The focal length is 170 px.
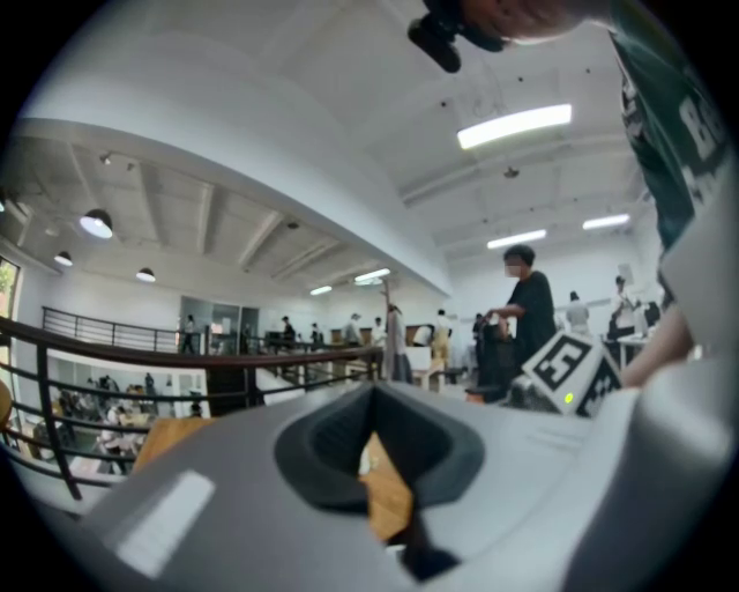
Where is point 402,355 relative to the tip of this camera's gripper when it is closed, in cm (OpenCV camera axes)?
(25.4, 45.5, 131.1)

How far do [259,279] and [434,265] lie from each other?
5.445 m

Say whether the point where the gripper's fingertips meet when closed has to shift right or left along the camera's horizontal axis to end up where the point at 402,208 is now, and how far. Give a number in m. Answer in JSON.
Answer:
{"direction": "right", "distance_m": 0.530}

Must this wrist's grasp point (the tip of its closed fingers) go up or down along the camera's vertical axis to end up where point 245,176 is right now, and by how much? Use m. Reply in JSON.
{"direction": "up", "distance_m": 0.859}

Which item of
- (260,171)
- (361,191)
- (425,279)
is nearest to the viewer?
(260,171)

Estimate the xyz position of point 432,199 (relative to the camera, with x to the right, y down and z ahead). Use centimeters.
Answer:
(106.9, -169.3, 274.1)

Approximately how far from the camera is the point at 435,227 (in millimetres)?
3734

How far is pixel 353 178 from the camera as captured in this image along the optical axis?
1870mm

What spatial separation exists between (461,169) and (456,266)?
9.859 ft

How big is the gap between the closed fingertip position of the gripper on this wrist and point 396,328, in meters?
1.382

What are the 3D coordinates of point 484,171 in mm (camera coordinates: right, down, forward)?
(1775, -1954, 2111)

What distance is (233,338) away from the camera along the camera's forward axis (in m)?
4.608

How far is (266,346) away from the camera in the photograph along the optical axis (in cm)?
388.5

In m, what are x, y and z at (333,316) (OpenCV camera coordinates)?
(-1.286, 0.689, 5.717)

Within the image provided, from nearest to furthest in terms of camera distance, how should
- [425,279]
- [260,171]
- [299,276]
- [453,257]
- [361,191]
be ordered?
1. [260,171]
2. [361,191]
3. [425,279]
4. [453,257]
5. [299,276]

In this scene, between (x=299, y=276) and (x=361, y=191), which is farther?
(x=299, y=276)

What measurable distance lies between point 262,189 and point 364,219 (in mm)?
1117

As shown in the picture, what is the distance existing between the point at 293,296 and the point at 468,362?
19.107 ft

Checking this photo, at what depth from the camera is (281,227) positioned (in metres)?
3.330

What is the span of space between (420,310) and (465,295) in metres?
1.382

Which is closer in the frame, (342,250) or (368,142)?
(368,142)

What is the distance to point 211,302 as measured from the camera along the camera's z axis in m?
4.152

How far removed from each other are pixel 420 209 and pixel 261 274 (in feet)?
17.498

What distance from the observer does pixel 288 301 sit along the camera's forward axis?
583.7cm

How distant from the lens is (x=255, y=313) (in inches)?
202.32

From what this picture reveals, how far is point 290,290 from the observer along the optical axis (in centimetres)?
594.8

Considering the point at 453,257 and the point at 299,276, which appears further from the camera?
the point at 299,276
